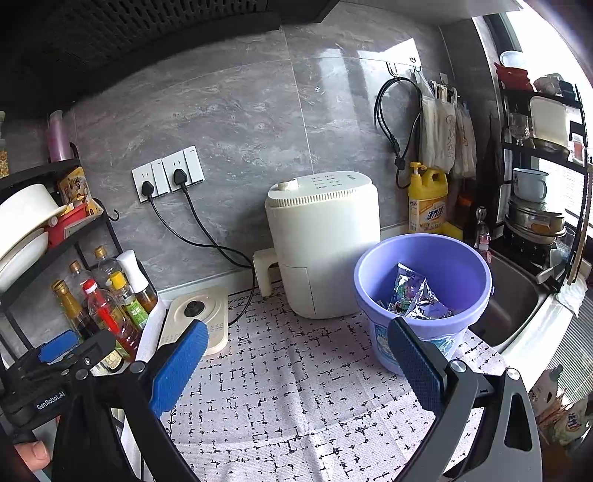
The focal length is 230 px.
the spot at pixel column 135, row 186 depth beyond the spot at pixel column 324, row 188 = 3.2in
line length the spot at pixel column 185, row 377 to the spot at pixel column 481, row 306 = 10.8in
the spot at pixel column 181, row 414 camera depth = 11.4in
